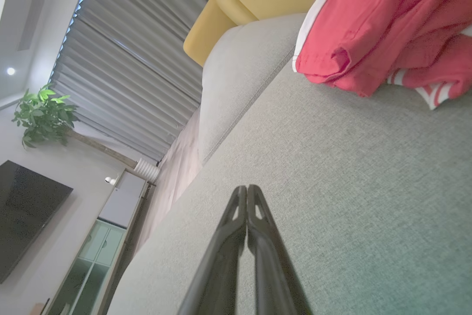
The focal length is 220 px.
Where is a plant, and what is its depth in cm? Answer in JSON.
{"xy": [43, 116], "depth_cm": 269.9}
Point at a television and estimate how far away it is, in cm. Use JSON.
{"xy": [4, 219], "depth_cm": 189.9}
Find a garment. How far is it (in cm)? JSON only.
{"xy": [402, 40], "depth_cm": 12.7}
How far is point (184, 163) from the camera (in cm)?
243.1
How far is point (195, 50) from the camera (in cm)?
257.1
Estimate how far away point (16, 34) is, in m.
2.454
